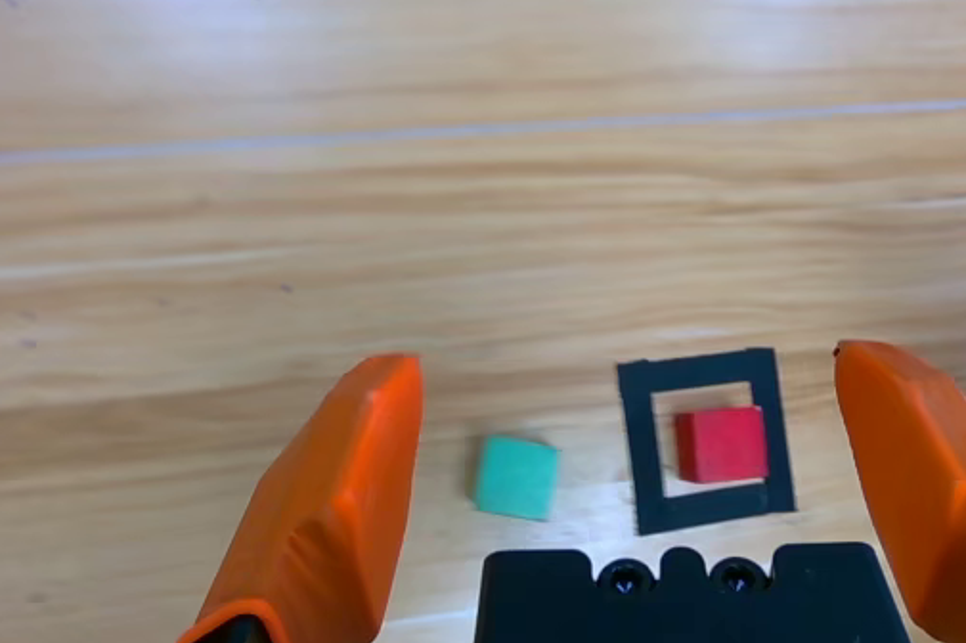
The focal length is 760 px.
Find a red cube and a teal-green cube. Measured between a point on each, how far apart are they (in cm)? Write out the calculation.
Red cube: pixel (722, 443), depth: about 42.2 cm
Teal-green cube: pixel (517, 471), depth: about 40.2 cm
Offset in the image plane: about 11.3 cm
Depth offset = 42.2 - 40.2 = 2.0 cm
Total distance = sqrt(offset in the image plane^2 + depth offset^2) = sqrt(11.3^2 + 2.0^2) = 11.5 cm
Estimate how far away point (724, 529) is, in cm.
45.5
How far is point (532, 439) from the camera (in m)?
0.446
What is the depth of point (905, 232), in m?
0.501
